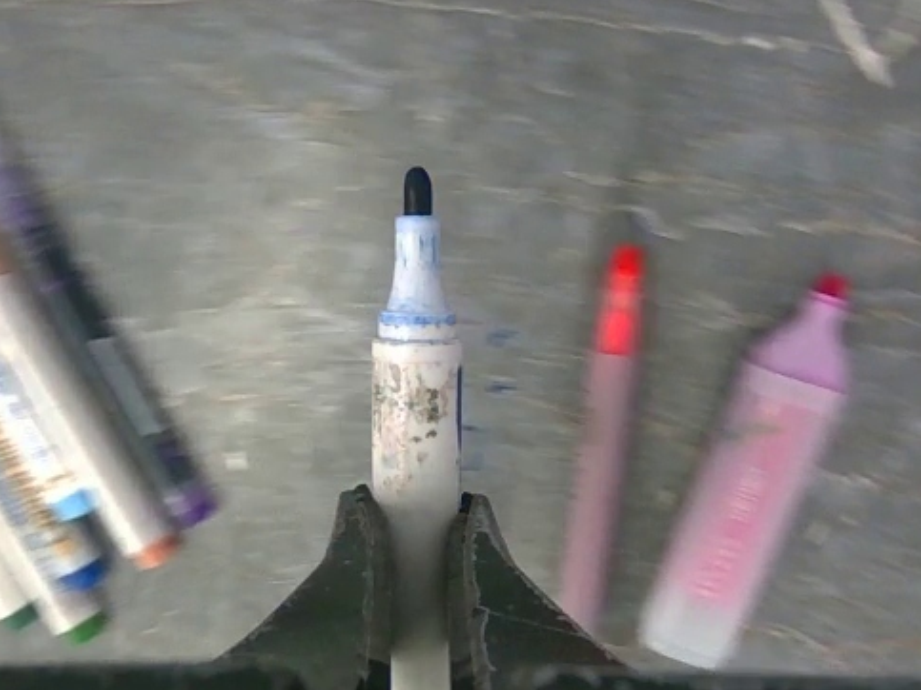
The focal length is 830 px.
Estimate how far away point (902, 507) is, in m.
0.205
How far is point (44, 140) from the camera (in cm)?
22.1
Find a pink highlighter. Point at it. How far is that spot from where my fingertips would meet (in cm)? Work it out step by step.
Where the fingertips would meet: pixel (427, 511), depth ~ 15.0 cm
Pink highlighter: pixel (796, 368), depth ~ 19.3 cm
Ahead = object depth - fingertip depth = 19.3 - 15.0 = 4.3 cm
Right of the fingertips ~ 8.6 cm
Down from the fingertips ~ -2.8 cm
Total distance = sqrt(ahead**2 + right**2 + down**2) = sqrt(4.3**2 + 8.6**2 + (-2.8)**2) = 10.0 cm
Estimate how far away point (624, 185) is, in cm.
19.8
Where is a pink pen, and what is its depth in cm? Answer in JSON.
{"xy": [611, 372], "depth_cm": 20.9}
